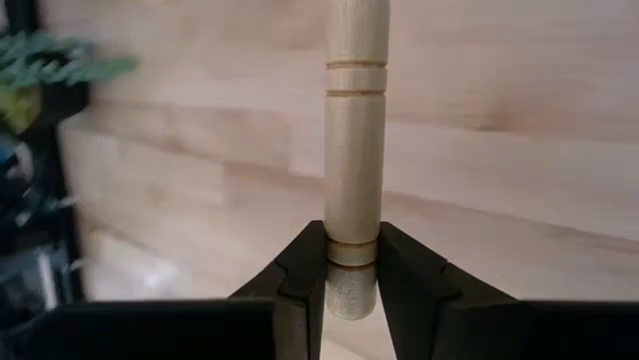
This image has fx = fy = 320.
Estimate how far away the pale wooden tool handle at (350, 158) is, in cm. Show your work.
Physical size ≈ 1.6 cm
Endpoints: (325, 158), (382, 160)
Size in the image = sqrt((382 - 325)^2 + (160 - 158)^2) = 57 px
Distance from the camera = focal length * physical size / size in the image = 320 * 1.6 / 57 = 9.0 cm
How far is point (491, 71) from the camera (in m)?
0.176
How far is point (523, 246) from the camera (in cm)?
18.3
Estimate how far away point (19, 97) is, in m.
0.360
